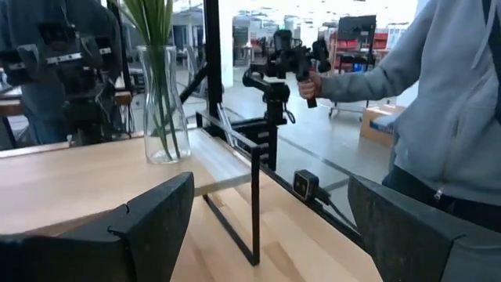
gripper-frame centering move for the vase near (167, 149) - Left: 11.9 centimetres, down: 6.4 centimetres
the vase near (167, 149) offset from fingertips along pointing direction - 20.7 centimetres
